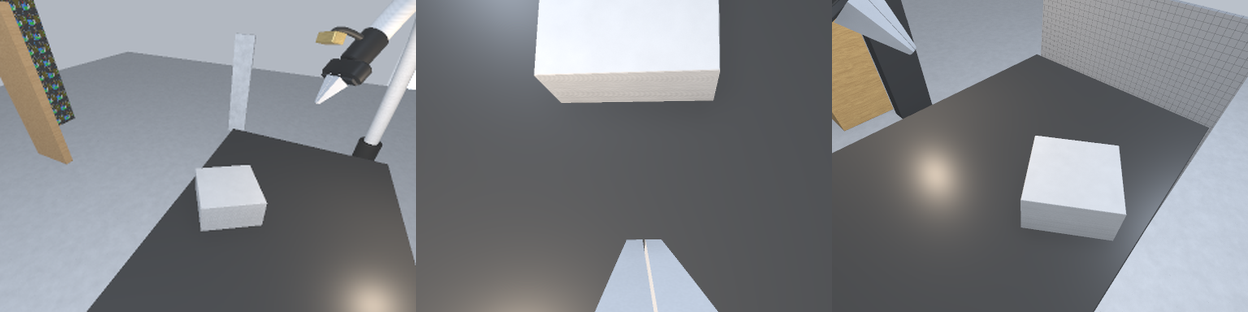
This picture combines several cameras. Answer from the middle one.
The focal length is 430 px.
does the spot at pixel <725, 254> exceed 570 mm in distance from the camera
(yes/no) No
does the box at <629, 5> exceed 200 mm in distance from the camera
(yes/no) Yes
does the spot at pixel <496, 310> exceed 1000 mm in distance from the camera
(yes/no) No
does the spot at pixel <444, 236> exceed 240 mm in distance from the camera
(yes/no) Yes
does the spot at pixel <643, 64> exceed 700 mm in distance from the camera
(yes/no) No
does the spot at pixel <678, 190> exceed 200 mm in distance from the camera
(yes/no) Yes
